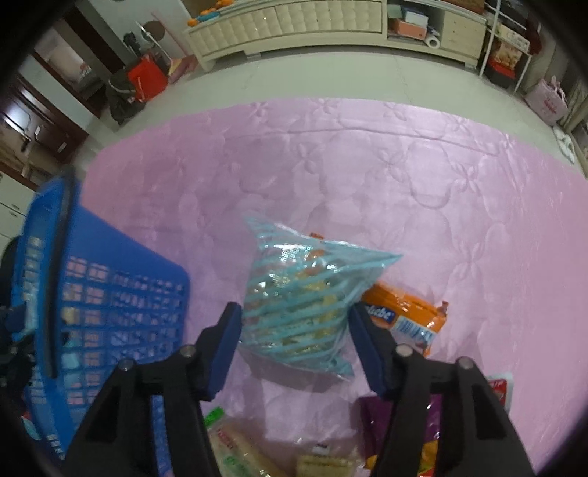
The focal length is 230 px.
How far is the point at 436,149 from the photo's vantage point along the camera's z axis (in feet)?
0.54

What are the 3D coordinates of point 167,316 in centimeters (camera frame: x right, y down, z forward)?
(-9.5, 5.1, 14.3)

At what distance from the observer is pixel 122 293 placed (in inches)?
4.00

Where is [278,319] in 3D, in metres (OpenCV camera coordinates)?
(-0.010, 0.039, 0.121)

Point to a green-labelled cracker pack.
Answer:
(235, 451)

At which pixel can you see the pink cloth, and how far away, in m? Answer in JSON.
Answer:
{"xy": [404, 176], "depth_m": 0.166}

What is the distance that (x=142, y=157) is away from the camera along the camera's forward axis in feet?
0.82

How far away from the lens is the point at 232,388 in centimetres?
15.1

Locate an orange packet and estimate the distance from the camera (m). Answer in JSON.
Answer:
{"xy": [408, 317], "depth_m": 0.121}

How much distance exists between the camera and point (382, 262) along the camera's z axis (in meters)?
0.12

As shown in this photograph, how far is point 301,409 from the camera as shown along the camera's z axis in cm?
13.7

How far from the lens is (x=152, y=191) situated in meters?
0.22

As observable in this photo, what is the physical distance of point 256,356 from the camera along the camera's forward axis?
0.15 metres

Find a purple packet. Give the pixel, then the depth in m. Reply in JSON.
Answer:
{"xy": [371, 421], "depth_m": 0.117}

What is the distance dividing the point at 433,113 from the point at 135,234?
0.36 m

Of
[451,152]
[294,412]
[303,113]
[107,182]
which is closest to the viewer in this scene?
[294,412]

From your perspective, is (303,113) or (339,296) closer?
(339,296)

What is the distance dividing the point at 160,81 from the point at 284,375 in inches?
75.17

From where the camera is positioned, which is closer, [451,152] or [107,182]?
[451,152]

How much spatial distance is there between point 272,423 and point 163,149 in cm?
32.8

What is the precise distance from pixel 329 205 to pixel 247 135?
120 millimetres
